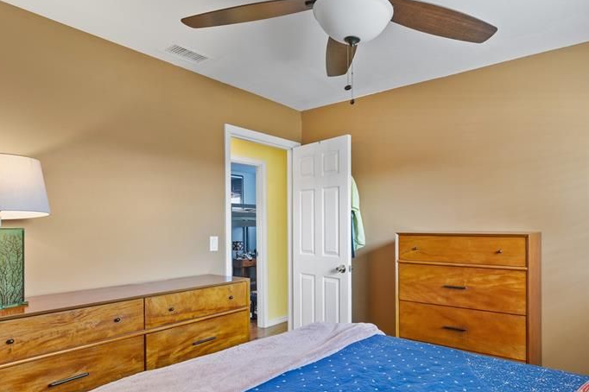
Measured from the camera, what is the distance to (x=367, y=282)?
3.64 m

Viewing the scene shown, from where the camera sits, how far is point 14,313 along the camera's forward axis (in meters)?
1.95

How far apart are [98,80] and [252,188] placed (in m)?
4.11

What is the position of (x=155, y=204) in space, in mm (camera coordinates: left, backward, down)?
(981, -3039, 74)

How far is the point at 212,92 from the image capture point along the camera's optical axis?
3.46 metres

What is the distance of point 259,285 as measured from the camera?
4.94 m

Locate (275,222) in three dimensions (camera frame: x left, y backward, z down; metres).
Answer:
(0.21, -5.10, 0.35)

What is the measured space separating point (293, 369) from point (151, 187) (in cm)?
191

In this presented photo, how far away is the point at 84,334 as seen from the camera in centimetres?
210

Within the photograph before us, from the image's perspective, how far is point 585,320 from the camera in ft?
7.76

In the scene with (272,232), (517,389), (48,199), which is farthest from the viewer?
(272,232)

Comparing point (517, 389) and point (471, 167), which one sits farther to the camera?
point (471, 167)

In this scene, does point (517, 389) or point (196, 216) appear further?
point (196, 216)

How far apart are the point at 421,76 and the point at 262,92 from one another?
4.65 ft

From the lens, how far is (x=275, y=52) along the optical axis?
292 centimetres

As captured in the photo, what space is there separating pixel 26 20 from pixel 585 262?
3731mm

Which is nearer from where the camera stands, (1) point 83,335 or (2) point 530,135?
(1) point 83,335

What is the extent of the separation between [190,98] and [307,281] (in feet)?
6.20

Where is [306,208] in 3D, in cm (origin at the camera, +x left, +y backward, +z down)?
(-13, -384, 13)

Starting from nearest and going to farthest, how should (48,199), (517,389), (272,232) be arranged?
(517,389)
(48,199)
(272,232)

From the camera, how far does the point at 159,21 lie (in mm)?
2609

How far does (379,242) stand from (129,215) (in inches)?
81.0

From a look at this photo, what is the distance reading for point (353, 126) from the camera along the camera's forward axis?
12.7ft
